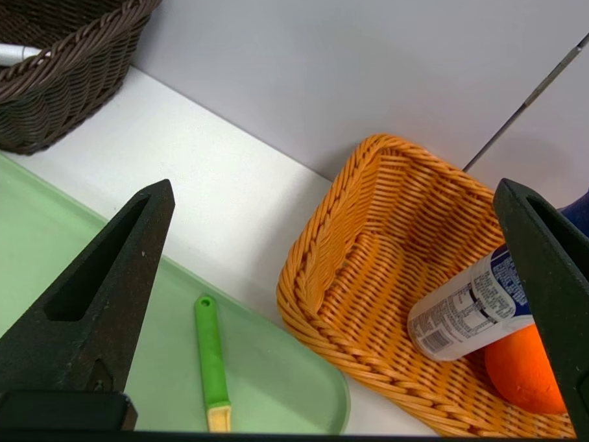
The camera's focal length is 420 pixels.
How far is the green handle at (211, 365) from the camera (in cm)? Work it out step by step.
Actual size ~ 7.6 cm
Edge pixels: (202, 295), (217, 406)
Size in pixels = sqrt((217 - 202)**2 + (406 - 295)**2) = 112 px
Distance = focal length * actual size / size in pixels = 420 * 7.6 / 112 = 28.5 cm
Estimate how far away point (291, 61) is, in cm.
34.8
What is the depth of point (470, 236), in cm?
35.8
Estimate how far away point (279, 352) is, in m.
0.30
